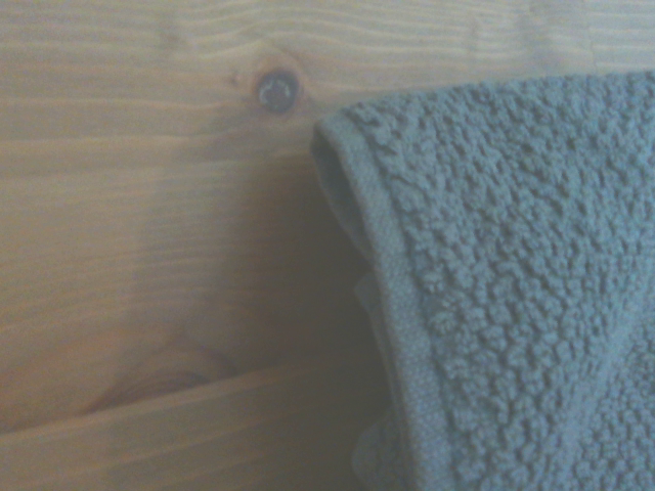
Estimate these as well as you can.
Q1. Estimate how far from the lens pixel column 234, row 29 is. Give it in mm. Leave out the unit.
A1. 136

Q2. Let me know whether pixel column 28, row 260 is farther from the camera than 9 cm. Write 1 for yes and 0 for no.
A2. 1

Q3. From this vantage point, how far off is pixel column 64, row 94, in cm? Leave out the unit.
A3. 12.0

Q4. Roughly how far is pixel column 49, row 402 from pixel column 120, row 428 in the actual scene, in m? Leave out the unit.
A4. 0.014

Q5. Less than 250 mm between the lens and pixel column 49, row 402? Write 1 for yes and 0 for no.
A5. 1

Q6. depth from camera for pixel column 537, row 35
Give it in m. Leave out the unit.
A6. 0.177

